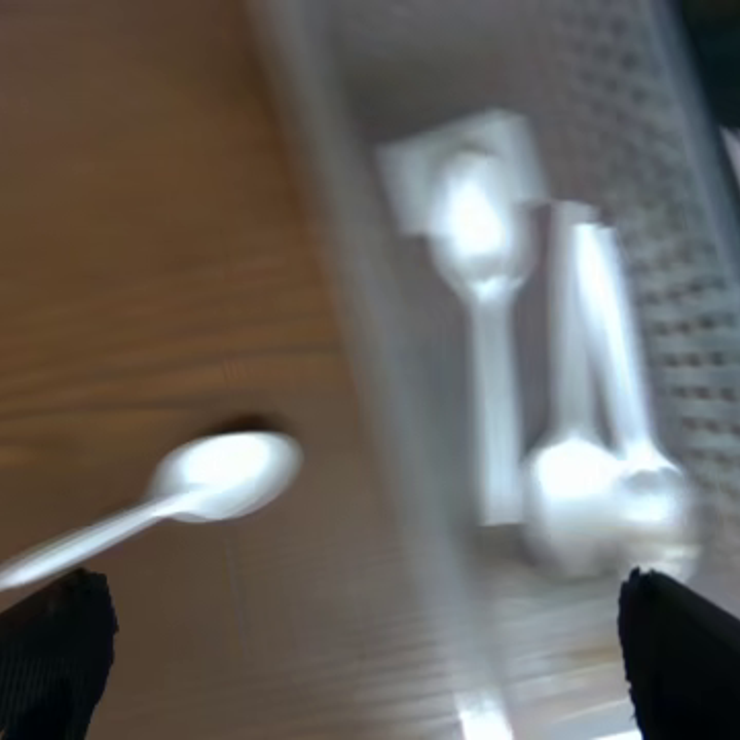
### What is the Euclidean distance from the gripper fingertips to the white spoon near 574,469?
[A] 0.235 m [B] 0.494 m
[A] 0.235 m

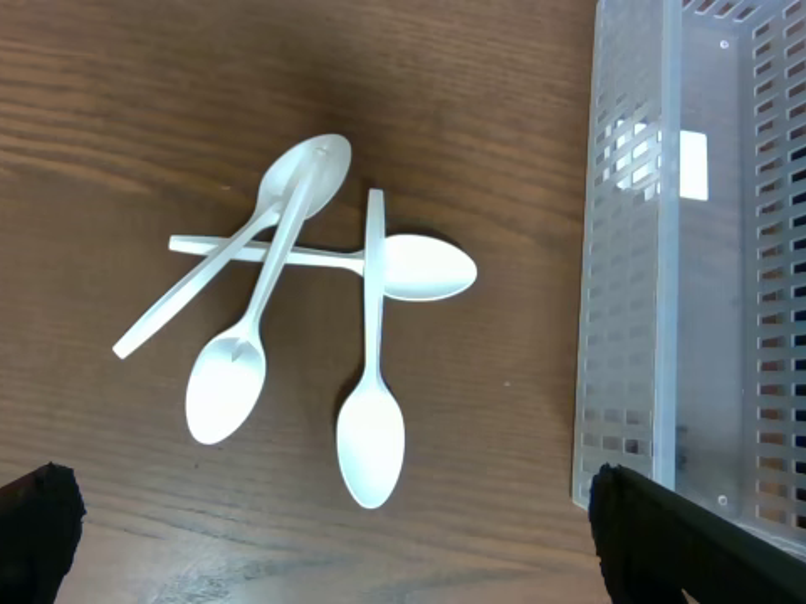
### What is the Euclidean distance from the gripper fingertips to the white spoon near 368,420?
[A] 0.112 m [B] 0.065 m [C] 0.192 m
[C] 0.192 m

